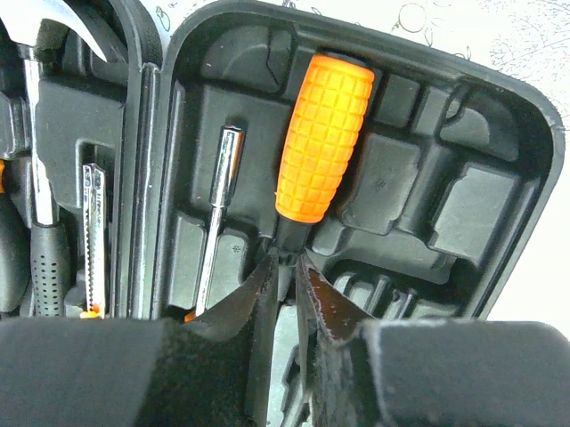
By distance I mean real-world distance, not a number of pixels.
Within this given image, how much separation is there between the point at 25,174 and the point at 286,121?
0.132 metres

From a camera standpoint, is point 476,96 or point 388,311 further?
point 388,311

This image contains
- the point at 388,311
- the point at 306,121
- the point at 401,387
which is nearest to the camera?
the point at 401,387

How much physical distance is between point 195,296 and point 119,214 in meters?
0.053

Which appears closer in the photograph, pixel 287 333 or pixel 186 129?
pixel 186 129

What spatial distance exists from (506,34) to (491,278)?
3.71 inches

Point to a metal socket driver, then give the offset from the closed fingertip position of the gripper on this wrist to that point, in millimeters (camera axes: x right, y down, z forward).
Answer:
(218, 213), offset (-30, -20, 4)

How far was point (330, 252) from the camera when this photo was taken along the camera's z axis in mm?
159

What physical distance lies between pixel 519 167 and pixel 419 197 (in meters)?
0.037

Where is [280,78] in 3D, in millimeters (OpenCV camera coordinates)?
(-3, -57, 142)

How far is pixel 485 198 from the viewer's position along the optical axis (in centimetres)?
13.1

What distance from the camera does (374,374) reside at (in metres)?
0.031

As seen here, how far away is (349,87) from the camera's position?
4.71 inches

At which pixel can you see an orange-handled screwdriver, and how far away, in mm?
(322, 133), 125 mm

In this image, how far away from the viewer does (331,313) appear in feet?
0.269

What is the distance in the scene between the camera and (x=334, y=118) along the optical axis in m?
0.123

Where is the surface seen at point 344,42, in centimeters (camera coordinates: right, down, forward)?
(1.8, -5.7, 11.3)

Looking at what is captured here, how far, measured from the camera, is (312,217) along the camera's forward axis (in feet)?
0.459

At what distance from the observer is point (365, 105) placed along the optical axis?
4.98 inches
